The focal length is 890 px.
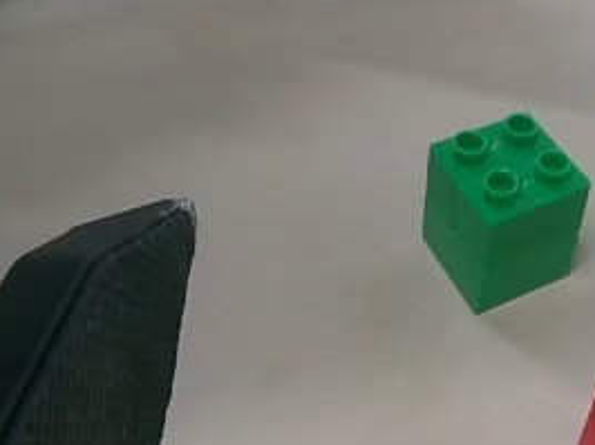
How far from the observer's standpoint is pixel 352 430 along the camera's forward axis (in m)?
0.208

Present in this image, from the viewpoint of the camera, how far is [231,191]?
0.259 metres

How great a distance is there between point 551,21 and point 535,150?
11.0 cm

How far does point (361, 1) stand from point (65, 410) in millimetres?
268

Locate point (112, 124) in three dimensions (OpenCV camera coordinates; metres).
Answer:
(-0.055, -0.031, 0.280)

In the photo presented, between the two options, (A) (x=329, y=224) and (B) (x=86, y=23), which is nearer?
(A) (x=329, y=224)

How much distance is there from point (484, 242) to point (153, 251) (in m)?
0.134

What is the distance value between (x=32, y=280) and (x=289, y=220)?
0.574ft

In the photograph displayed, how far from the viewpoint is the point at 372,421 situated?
0.686ft

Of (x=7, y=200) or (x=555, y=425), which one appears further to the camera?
(x=7, y=200)

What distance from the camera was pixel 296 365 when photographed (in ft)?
0.724

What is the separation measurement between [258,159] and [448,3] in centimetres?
10.3

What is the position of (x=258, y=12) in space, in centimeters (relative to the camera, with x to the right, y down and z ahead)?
(-1.3, -7.5, 31.4)

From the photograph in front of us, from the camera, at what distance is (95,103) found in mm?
286

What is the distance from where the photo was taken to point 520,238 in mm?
212

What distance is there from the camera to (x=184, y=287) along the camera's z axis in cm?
10.1

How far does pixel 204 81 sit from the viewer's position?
29.1 cm

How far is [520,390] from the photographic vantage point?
0.695 ft

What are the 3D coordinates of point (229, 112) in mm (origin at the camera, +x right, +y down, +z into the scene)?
(-20, -35, 280)

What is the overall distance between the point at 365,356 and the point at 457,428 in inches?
1.13
